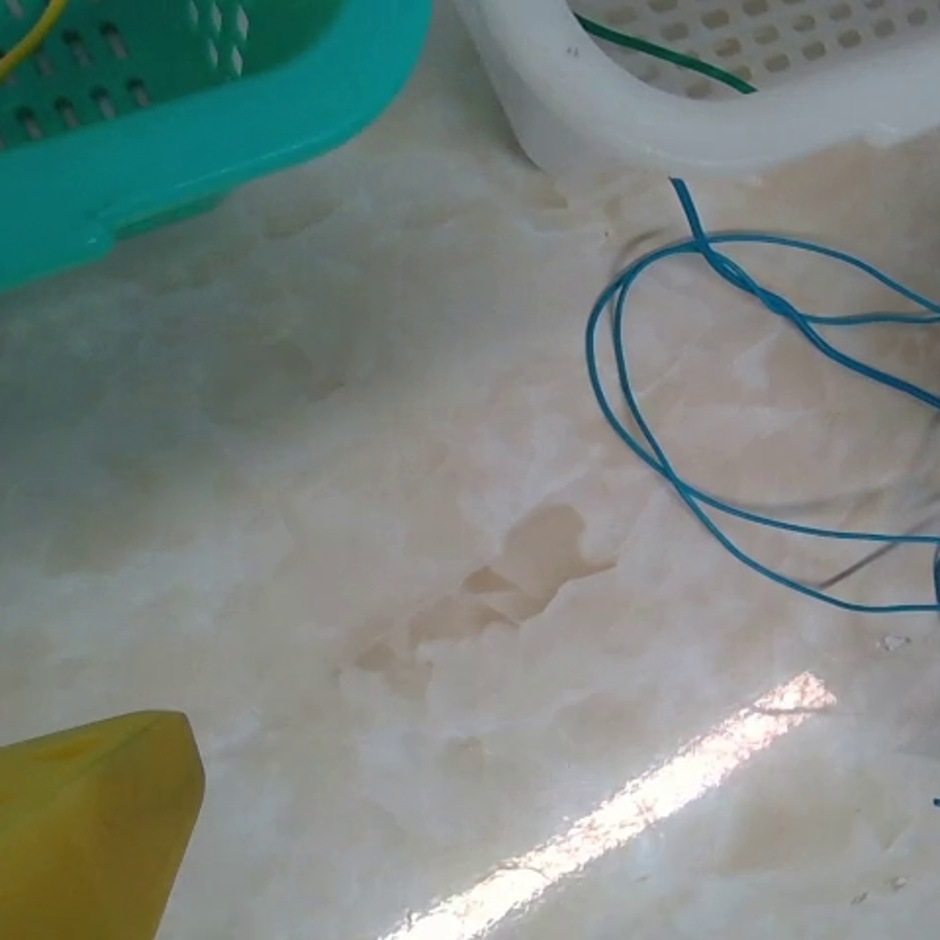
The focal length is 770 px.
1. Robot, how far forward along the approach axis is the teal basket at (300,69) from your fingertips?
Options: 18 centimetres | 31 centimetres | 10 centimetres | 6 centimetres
6 centimetres
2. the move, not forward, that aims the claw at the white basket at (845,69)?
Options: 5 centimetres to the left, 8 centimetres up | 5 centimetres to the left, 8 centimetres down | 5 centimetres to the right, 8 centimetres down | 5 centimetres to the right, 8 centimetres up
5 centimetres to the right, 8 centimetres up
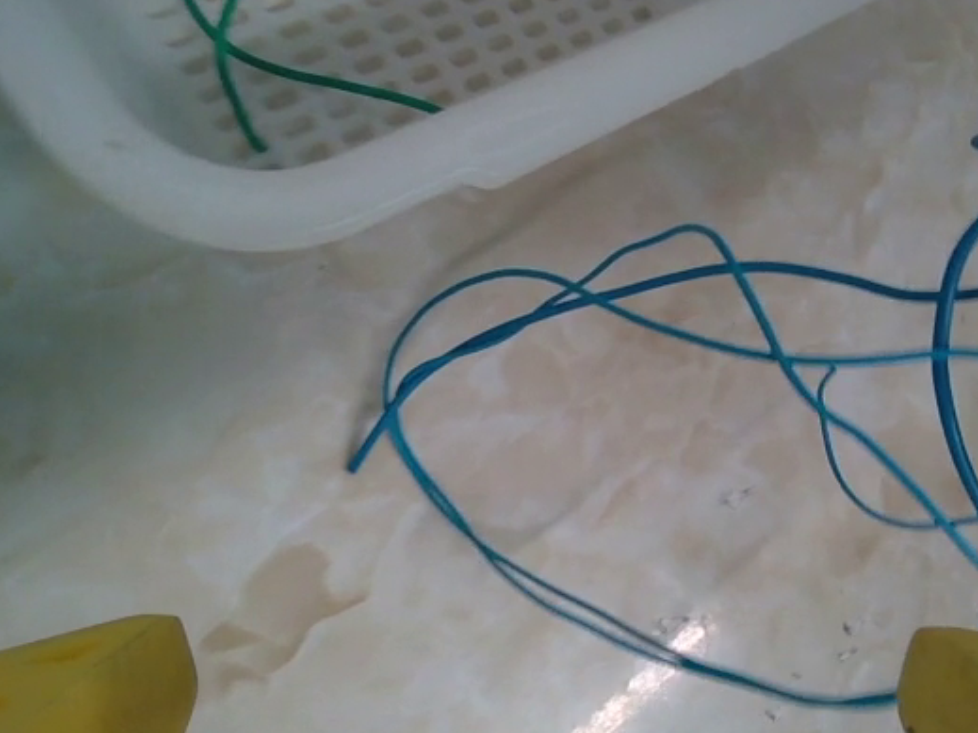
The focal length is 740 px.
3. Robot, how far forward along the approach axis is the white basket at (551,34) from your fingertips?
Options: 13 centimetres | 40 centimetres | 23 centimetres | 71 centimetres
23 centimetres
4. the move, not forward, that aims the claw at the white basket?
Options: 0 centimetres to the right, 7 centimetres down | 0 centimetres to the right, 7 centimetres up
0 centimetres to the right, 7 centimetres up
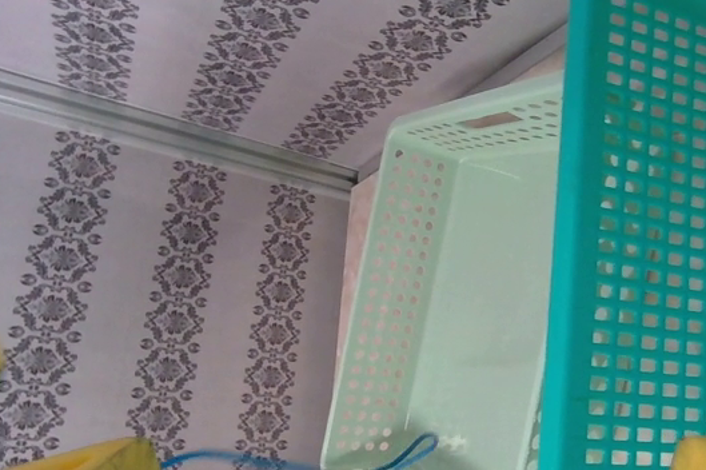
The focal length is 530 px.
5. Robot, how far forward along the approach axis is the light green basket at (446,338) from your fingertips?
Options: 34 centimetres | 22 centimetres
34 centimetres
